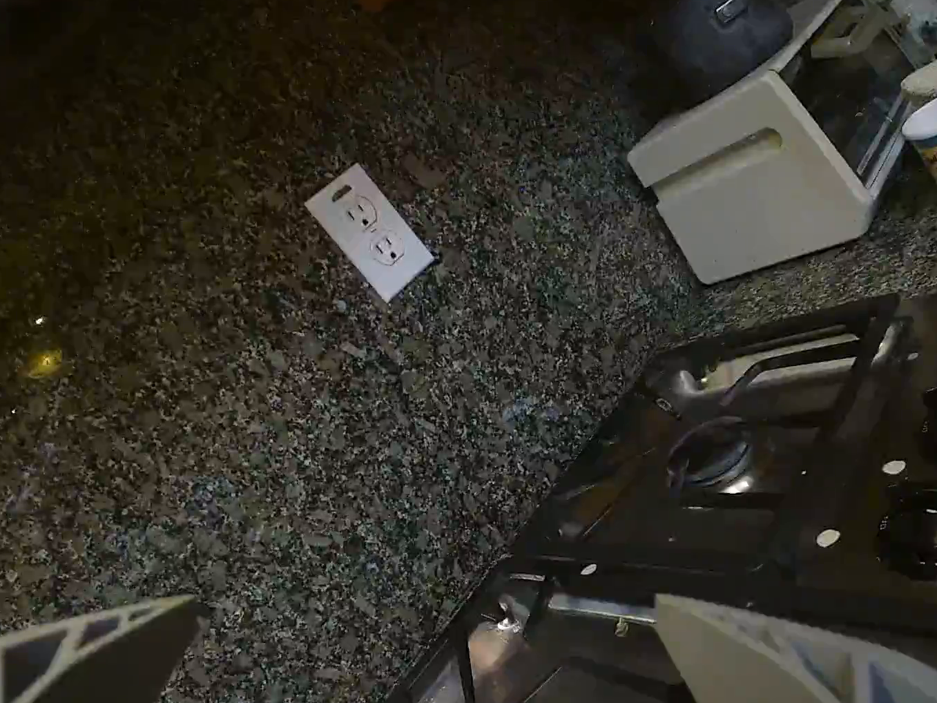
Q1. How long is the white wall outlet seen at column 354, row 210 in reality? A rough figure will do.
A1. Judging from the image, the white wall outlet seen at column 354, row 210 is about 4 inches long.

